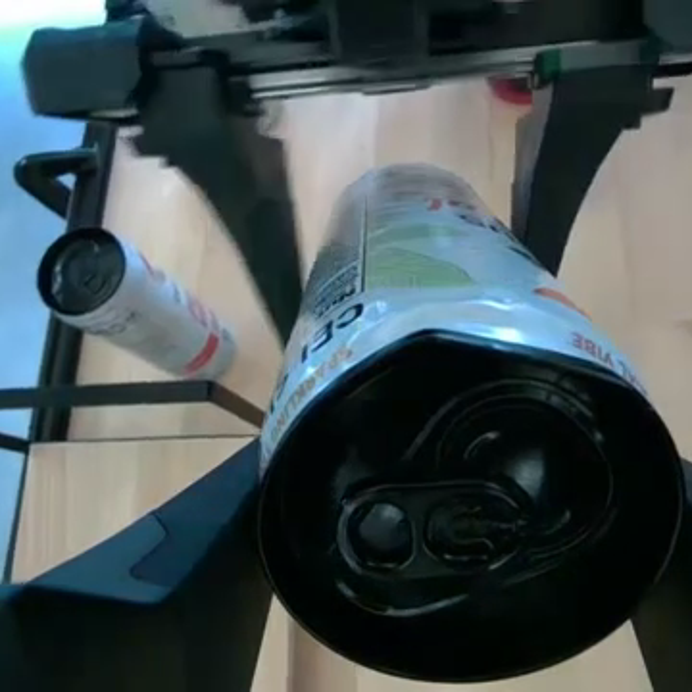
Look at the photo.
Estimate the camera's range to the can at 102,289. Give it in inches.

13.4

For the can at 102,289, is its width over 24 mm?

yes

